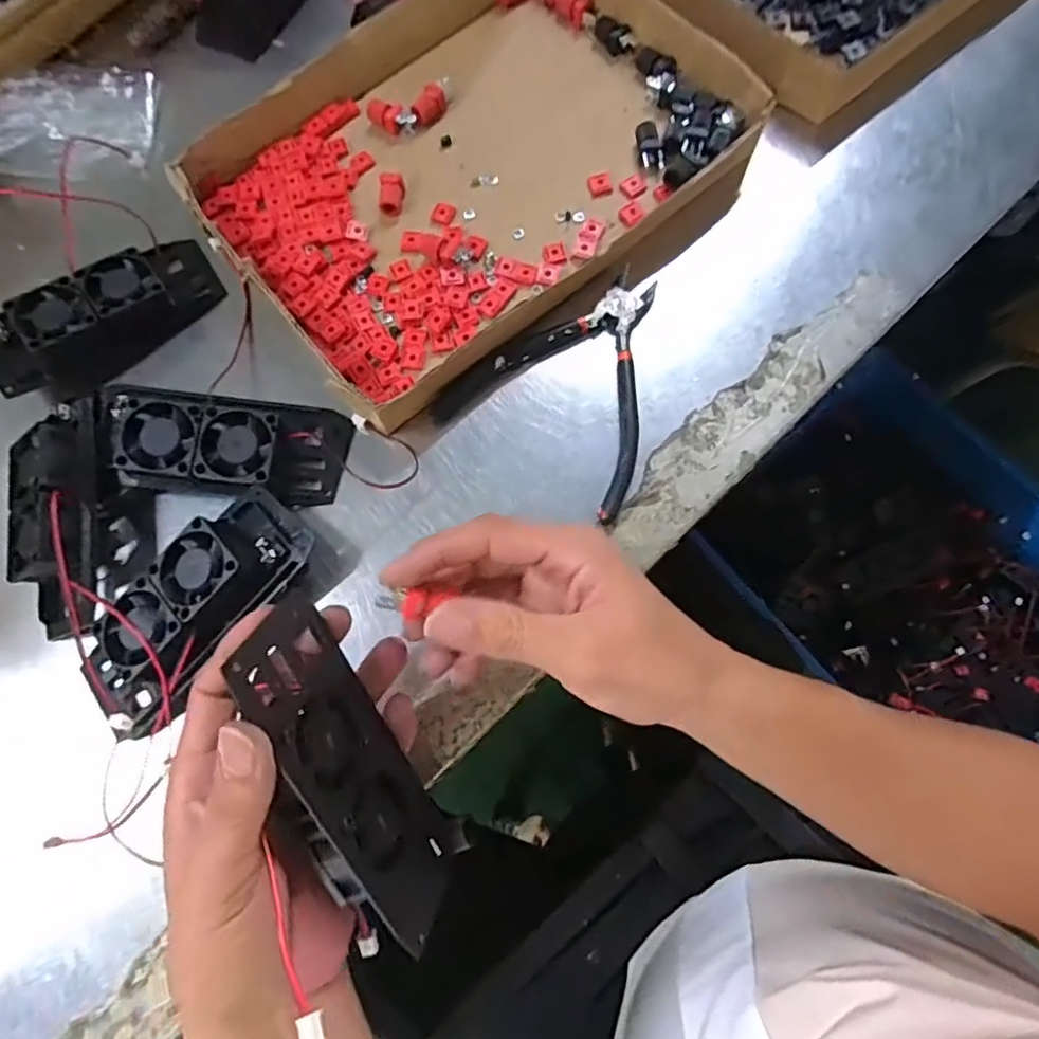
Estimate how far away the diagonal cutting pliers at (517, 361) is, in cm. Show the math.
Edges: (613, 286), (611, 524)
Real span parallel to the image plane ≈ 13.6 cm
Span in the image = √((613 − 611)² + (524 − 286)²) = 238 px
Focal length ≈ 620 px
Distance = focal length × real span / span in the image = 620 × 13.6 / 238 = 35.4 cm
